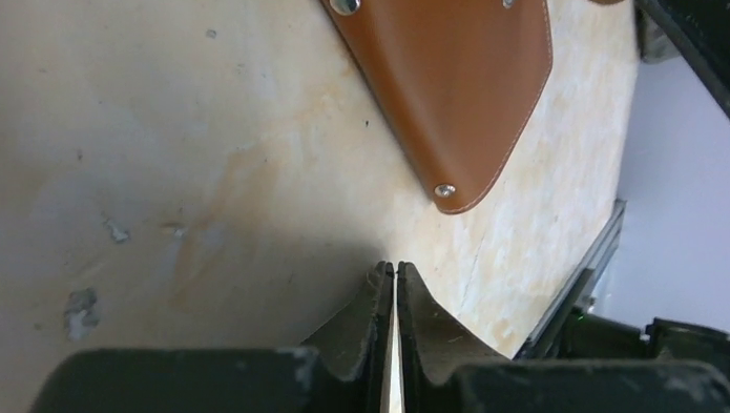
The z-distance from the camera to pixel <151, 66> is 82 millimetres.
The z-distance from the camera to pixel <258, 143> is 103 millimetres.
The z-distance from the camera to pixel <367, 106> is 131 millimetres.
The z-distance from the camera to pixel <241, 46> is 95 millimetres.
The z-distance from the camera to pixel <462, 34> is 138 millimetres.
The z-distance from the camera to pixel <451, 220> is 189 millimetres.
